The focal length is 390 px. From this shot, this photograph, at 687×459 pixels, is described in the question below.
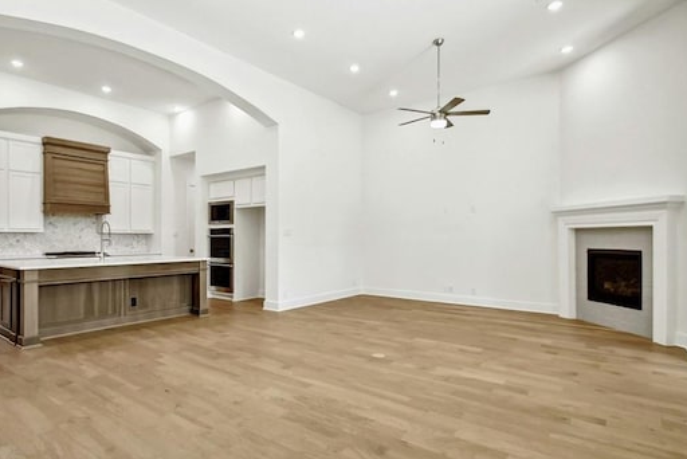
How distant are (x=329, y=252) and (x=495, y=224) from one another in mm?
2880

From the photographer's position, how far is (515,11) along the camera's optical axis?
4492mm

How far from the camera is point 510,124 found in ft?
21.5

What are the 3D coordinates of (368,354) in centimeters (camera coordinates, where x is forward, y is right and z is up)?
(391, 23, -124)

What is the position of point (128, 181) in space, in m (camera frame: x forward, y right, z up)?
(7.86, -4.48, 0.99)

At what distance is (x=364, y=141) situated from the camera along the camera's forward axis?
324 inches

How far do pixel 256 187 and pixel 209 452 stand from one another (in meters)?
5.37

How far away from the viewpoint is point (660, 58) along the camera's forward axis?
475cm

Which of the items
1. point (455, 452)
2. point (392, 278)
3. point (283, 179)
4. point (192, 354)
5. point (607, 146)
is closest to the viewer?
point (455, 452)

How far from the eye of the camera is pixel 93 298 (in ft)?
15.3

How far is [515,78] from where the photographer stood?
21.2 feet

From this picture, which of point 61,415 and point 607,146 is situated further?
point 607,146

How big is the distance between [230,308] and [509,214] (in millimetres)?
4817

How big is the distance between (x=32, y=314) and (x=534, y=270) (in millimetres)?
6677

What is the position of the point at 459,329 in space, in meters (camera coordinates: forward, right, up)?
(5.04, 1.44, -1.25)

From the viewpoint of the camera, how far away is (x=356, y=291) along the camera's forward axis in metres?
7.99

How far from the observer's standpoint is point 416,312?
619cm

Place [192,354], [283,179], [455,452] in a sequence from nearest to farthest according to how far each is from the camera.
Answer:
[455,452]
[192,354]
[283,179]

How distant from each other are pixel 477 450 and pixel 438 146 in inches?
228

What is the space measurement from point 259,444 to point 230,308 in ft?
15.0

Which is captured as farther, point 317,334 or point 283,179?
point 283,179

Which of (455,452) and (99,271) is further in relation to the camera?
(99,271)

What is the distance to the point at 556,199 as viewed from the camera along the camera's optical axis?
6.13m
